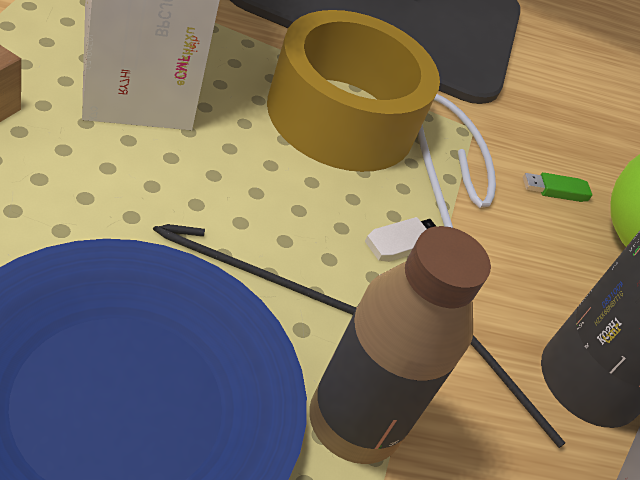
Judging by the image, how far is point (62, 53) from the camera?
0.524m

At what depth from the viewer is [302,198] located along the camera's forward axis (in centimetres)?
49.7

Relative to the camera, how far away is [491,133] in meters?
0.593

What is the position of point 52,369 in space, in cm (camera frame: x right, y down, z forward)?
(-11.9, 5.8, 37.7)

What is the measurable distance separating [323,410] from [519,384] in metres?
0.124

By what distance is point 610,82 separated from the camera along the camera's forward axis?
682mm

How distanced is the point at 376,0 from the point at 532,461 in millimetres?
378

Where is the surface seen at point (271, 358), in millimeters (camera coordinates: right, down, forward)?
(-23, 56, 397)

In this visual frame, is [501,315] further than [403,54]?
No

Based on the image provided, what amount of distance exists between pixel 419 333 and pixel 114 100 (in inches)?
9.83

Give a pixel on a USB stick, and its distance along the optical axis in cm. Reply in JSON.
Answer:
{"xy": [558, 186], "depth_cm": 56.0}

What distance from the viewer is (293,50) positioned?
0.509 meters

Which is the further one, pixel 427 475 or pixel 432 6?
pixel 432 6

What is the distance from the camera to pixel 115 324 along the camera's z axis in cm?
40.1

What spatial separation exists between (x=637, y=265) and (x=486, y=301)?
0.360 ft

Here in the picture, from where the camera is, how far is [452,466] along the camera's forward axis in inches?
15.97

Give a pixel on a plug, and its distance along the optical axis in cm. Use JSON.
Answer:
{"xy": [396, 238], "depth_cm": 48.6}

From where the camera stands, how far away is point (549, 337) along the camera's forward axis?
1.570 feet

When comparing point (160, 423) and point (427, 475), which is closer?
point (160, 423)
